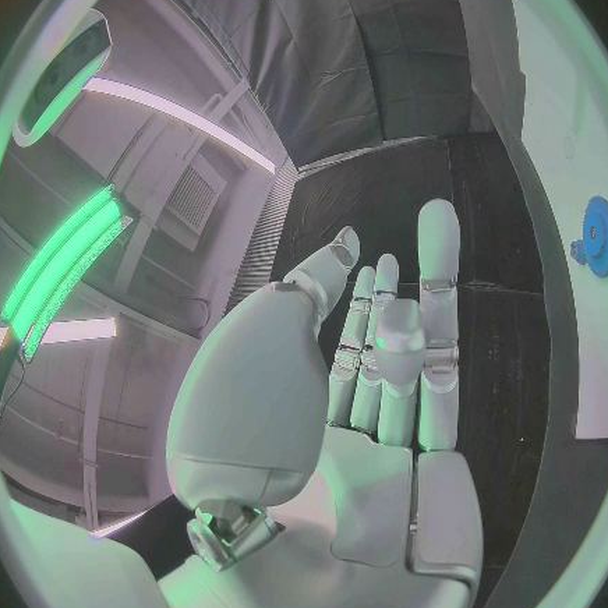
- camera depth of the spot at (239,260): 55 in
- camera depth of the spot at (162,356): 52 in
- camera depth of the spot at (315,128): 41 in
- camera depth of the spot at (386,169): 35 in
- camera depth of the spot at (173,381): 53 in
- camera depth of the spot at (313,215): 42 in
